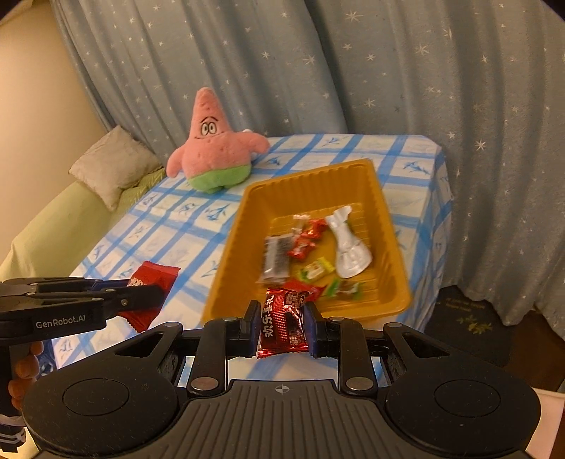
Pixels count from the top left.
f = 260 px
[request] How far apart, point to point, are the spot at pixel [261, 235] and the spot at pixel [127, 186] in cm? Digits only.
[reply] 119.0
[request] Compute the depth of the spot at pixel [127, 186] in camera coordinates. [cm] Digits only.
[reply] 124.4
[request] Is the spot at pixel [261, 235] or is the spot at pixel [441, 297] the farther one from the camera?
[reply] spot at pixel [441, 297]
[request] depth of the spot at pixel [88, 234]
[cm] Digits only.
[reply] 121.8
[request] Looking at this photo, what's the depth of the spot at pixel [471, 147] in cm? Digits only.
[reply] 53.5
